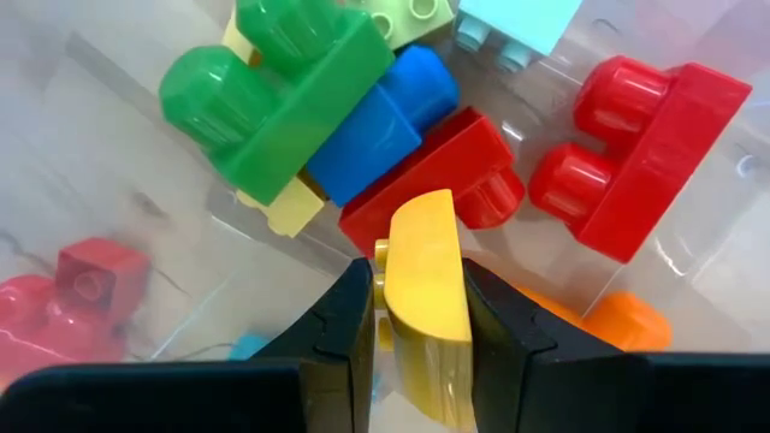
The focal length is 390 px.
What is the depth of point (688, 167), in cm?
12.2
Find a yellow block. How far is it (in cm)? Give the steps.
Position in the image: (426, 301)
Edge pixels: (390, 319), (466, 307)
Span in the image = √((466 − 390)² + (319 − 307)²) = 77 px
Physical span ≈ 1.7 cm
Distance = focal length × physical span ÷ span in the image = 390 × 1.7 ÷ 77 = 8.6 cm
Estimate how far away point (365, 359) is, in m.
0.078
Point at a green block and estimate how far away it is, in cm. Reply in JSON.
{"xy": [407, 18], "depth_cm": 12.9}
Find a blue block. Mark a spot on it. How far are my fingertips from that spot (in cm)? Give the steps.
Where the fingertips would meet: at (420, 283), depth ≈ 10.9 cm
Blue block: at (413, 96), depth ≈ 13.0 cm
Ahead = object depth − fingertip depth = 13.0 − 10.9 = 2.1 cm
Right of the fingertips ≈ 0.0 cm
Down from the fingertips ≈ -5.8 cm
Straight-line distance = √(ahead² + right² + down²) = √(2.1² + 0.0² + (-5.8)²) = 6.2 cm
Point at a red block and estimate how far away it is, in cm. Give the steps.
Position in the image: (658, 113)
Edge pixels: (576, 101), (687, 179)
Span in the image = √((687 − 576)² + (179 − 101)²) = 136 px
Physical span ≈ 4.3 cm
Distance = focal length × physical span ÷ span in the image = 390 × 4.3 ÷ 136 = 12.3 cm
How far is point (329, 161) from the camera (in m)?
0.136
